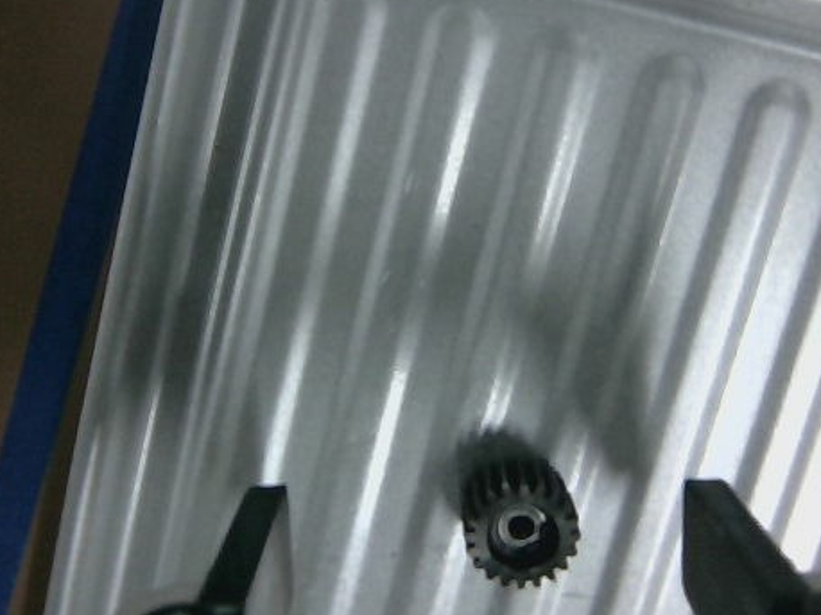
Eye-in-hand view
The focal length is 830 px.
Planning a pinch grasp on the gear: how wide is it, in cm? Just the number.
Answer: 2.1
